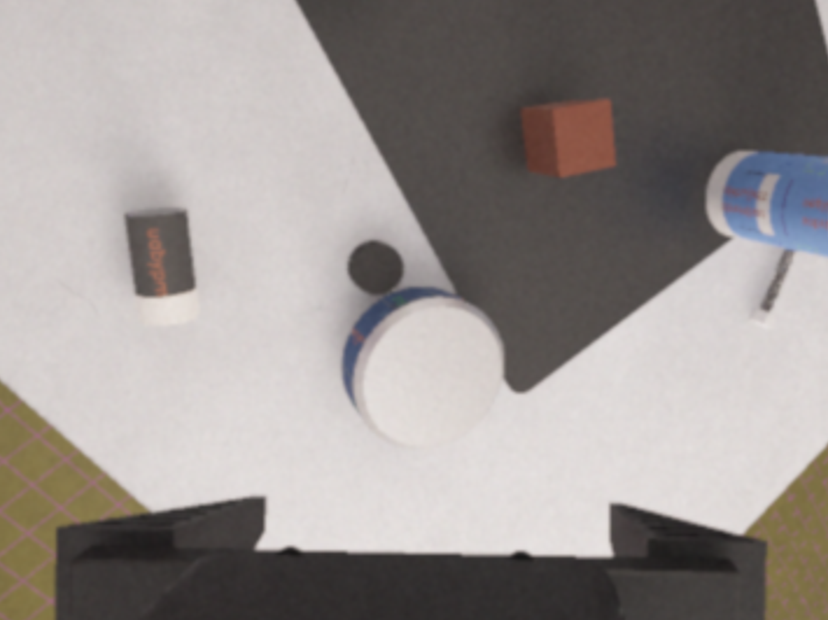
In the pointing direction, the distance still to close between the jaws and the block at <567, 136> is 9 in.
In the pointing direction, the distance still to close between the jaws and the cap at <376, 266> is 9 in.
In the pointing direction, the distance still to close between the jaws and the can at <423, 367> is 9 in.
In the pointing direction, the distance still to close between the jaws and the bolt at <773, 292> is 14 in.
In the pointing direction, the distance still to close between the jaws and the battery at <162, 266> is 6 in.
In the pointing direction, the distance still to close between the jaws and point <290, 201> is 8 in.
